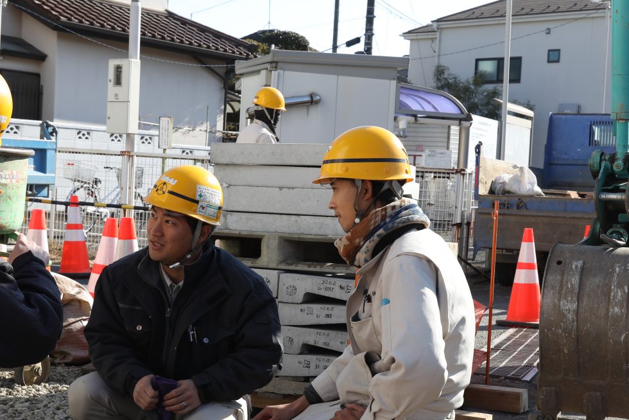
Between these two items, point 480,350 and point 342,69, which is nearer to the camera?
point 480,350

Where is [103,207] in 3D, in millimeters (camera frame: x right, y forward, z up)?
(-2991, 14139, 28)

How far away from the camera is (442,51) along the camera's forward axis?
41.9m

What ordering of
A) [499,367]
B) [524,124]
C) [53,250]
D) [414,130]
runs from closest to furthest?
[499,367]
[53,250]
[414,130]
[524,124]

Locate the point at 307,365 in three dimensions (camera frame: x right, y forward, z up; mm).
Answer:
(-43, 5858, -924)

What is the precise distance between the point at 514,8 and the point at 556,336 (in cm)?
3664

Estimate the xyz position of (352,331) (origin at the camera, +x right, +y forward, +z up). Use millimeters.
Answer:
(154, 4030, -494)

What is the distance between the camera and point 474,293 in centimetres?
1308

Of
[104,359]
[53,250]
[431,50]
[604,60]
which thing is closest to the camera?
[104,359]

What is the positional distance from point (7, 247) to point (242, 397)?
21.4 ft

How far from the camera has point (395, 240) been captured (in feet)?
12.5

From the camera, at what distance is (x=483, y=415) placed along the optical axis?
5.91 metres

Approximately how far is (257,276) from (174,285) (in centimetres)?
39

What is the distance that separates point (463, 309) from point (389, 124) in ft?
38.9

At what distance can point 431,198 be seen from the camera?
12760 mm

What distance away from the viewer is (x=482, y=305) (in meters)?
11.3

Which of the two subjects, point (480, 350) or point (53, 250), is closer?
point (480, 350)

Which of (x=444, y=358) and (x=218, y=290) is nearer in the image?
(x=444, y=358)

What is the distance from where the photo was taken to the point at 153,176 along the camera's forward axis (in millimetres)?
16726

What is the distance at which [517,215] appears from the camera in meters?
13.1

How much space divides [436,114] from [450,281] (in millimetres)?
19607

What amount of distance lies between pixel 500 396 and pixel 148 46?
719 inches

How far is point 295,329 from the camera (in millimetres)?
5894
